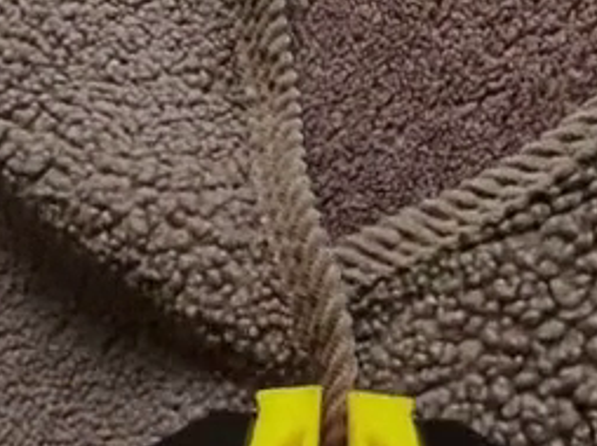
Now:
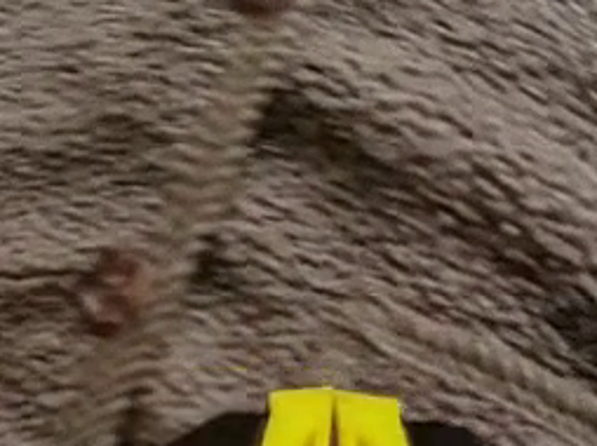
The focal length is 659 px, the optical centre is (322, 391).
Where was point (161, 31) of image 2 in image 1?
out of view
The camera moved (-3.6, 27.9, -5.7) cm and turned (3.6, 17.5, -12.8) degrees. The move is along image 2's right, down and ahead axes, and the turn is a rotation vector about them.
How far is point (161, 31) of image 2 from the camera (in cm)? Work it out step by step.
In image 1: out of view, so can't triangulate
Depth by eye ≈ 20.0 cm
